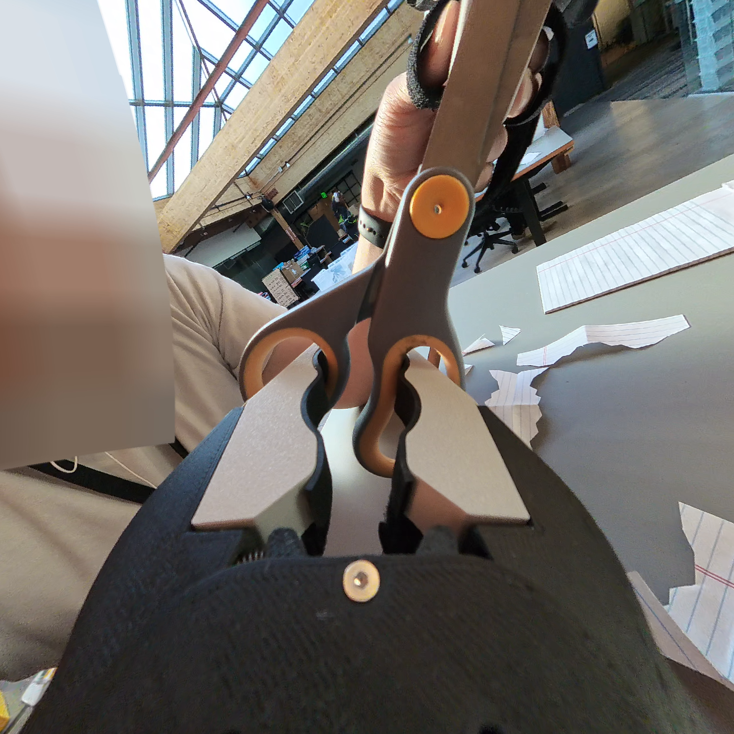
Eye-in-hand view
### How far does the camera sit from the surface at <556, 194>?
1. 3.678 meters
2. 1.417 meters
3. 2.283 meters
1

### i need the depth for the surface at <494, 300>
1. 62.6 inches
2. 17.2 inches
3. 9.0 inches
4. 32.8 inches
2

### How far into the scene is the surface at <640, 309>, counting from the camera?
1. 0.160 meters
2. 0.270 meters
2

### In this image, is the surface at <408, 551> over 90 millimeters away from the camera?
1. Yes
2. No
1

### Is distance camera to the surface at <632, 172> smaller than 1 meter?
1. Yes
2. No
2

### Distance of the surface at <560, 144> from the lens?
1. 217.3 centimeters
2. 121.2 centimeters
1

